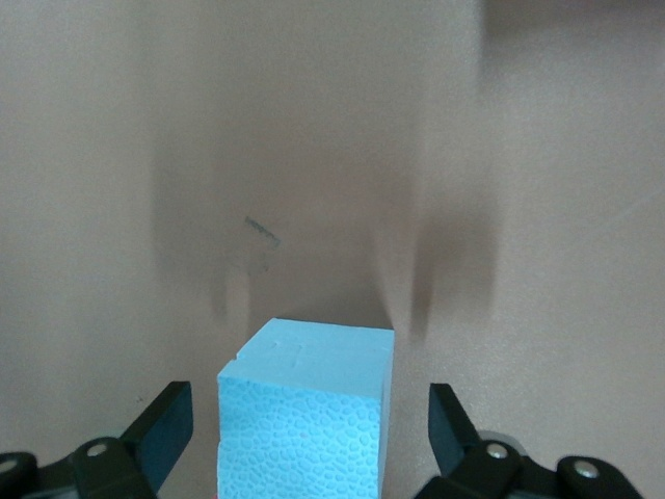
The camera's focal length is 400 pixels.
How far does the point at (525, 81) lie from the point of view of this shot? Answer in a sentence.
The photo places the point at (525, 81) at a depth of 15.6 cm.
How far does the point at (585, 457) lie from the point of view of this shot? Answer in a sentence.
The photo places the point at (585, 457) at a depth of 9.9 cm.
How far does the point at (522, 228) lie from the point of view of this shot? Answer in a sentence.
The photo places the point at (522, 228) at a depth of 16.6 cm.
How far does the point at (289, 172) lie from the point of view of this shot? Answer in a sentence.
The photo places the point at (289, 172) at a depth of 18.1 cm.
